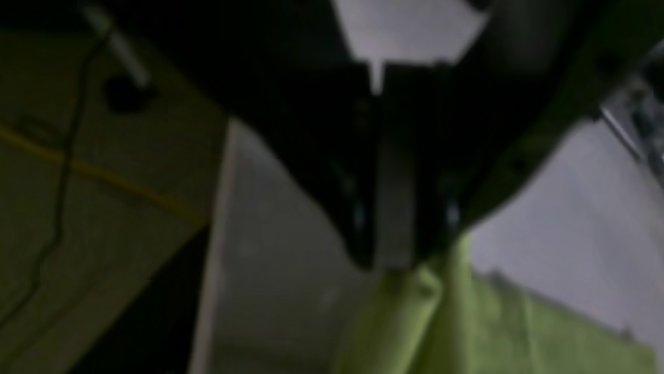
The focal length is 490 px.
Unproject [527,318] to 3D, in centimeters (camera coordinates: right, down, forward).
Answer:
(11.3, 7.8, 27.2)

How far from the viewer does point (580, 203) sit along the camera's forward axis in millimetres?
451

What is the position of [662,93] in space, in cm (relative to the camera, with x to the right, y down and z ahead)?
(67.8, -19.4, 94.5)

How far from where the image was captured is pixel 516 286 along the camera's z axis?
0.928 ft

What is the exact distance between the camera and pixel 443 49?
39.6 centimetres

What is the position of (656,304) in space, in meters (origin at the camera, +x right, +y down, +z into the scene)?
(0.316, 0.116, 0.447)

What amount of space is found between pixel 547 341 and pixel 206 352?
0.212 m

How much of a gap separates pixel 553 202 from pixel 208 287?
33.8 centimetres

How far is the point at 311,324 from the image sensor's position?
0.168m

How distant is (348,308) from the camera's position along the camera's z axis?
0.594 ft

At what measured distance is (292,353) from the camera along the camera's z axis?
15.8 centimetres

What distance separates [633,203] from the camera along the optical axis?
1.982 feet

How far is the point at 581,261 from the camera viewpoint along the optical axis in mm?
377

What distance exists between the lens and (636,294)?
424mm

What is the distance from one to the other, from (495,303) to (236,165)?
0.528 feet

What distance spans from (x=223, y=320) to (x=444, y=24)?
1.187 feet

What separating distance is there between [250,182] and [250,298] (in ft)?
0.145
